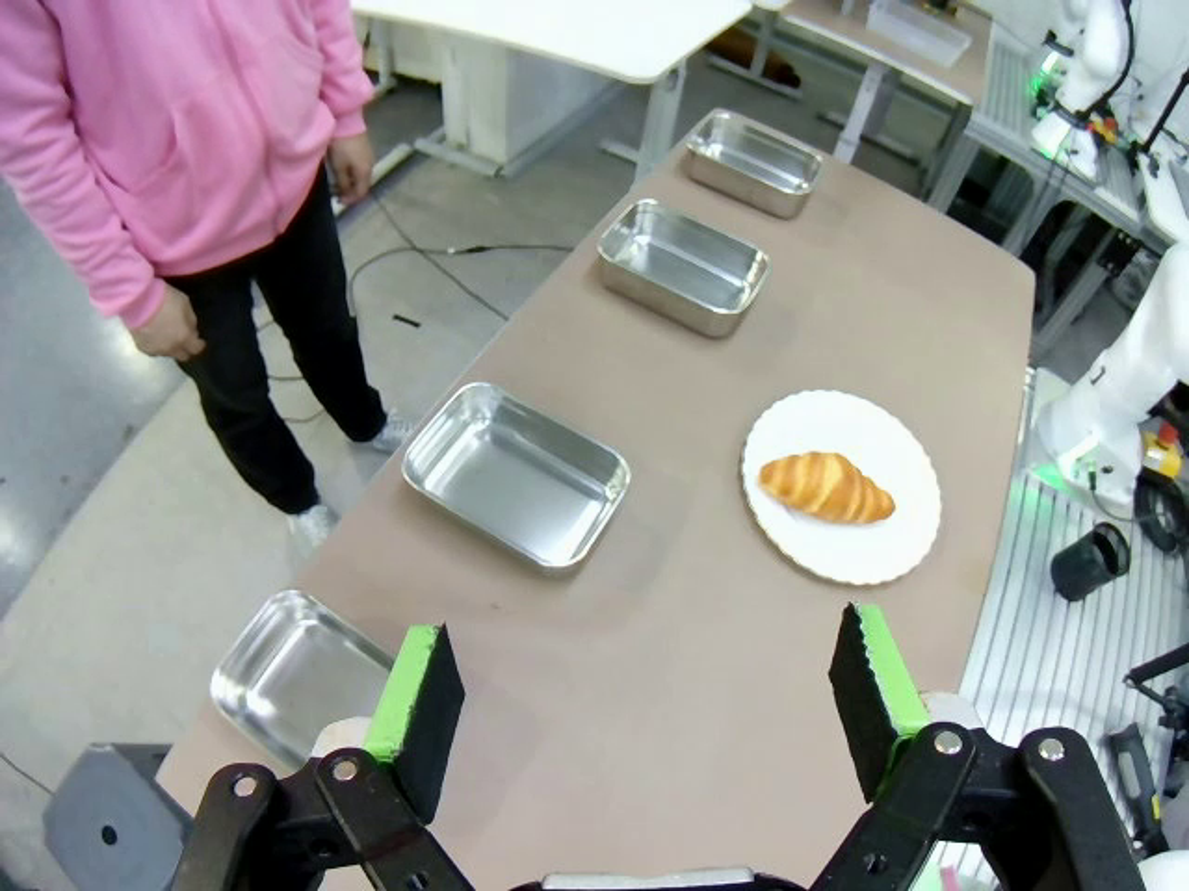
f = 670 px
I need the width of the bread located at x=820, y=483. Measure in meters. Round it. 0.07 m
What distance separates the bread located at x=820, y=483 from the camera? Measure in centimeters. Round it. 62 cm
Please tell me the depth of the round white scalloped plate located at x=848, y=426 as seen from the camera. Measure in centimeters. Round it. 70 cm
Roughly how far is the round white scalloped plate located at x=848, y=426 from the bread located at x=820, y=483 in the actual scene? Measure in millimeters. 112 mm
